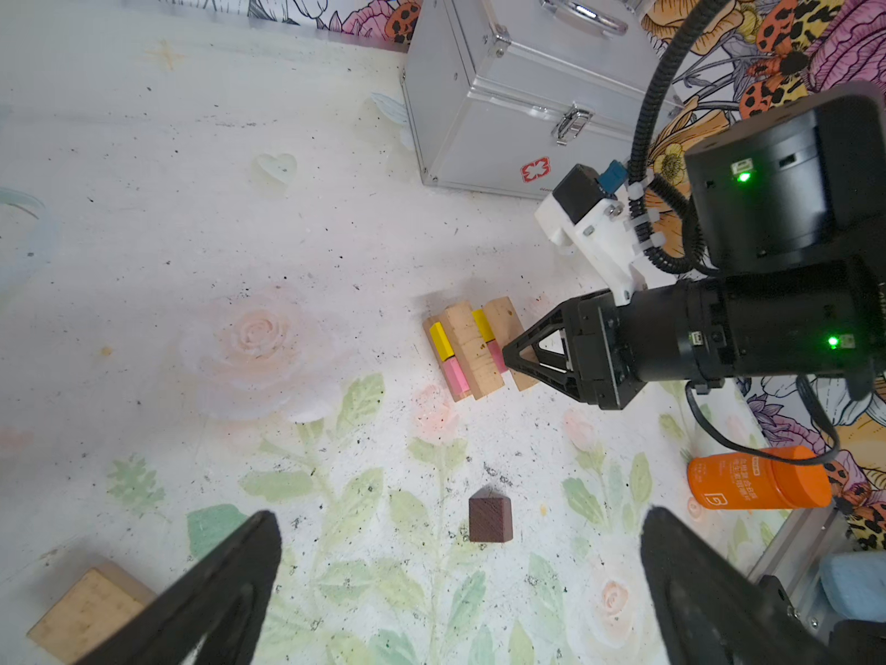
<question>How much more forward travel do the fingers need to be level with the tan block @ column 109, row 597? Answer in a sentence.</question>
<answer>For the fingertips to be even with the tan block @ column 109, row 597, the arm must advance 48mm.</answer>
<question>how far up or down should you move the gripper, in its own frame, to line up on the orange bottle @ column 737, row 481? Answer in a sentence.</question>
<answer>The gripper's vertical error to the orange bottle @ column 737, row 481, expressed in its own frame, is 219mm down.</answer>
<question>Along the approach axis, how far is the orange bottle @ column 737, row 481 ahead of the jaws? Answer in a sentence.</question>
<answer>Along the tool axis, the orange bottle @ column 737, row 481 sits beyond the tool tip by 205mm.</answer>
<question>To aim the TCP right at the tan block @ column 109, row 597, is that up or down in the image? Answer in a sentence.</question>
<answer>Aiming the end effector at the tan block @ column 109, row 597 requires, in the camera image, a move down.</answer>
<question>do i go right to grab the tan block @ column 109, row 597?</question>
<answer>No.</answer>
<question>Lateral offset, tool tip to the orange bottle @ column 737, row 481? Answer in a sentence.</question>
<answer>With respect to the gripper tips, the lateral displacement of the orange bottle @ column 737, row 481 is 281mm to the right.</answer>
